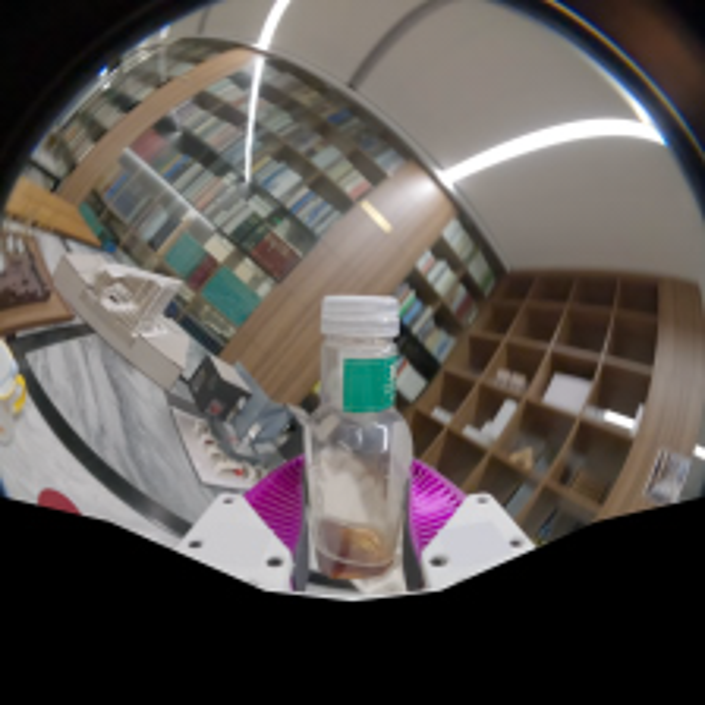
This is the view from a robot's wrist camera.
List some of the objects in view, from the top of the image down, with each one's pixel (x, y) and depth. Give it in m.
1. wooden cubby shelf: [546, 287]; 2.478 m
2. wooden cubby shelf: [495, 319]; 2.844 m
3. wooden cubby shelf: [536, 322]; 2.407 m
4. wooden cubby shelf: [473, 354]; 2.835 m
5. wooden cubby shelf: [524, 360]; 2.243 m
6. wooden cubby shelf: [558, 363]; 1.853 m
7. black box: [215, 385]; 0.519 m
8. wooden cubby shelf: [451, 388]; 2.779 m
9. wooden cubby shelf: [539, 429]; 1.948 m
10. wooden cubby shelf: [423, 429]; 2.753 m
11. wooden cubby shelf: [454, 454]; 2.334 m

